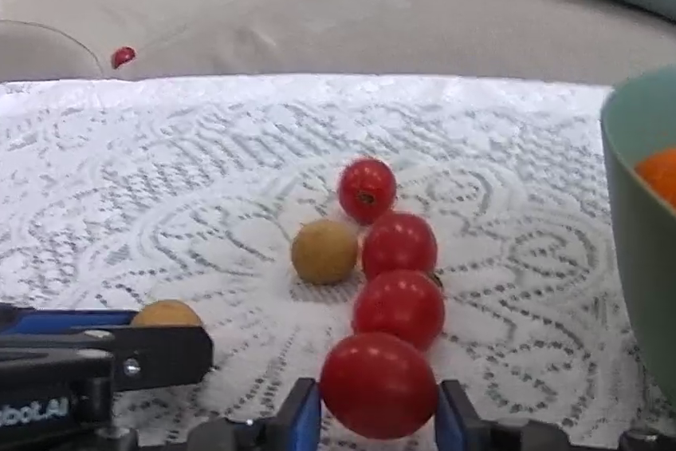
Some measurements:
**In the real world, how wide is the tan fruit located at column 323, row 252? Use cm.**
2.7 cm

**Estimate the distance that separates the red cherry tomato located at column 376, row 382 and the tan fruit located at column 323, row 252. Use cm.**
10.7 cm

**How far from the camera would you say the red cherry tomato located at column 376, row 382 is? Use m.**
0.135 m

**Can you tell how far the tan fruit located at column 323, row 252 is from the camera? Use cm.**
23.6 cm

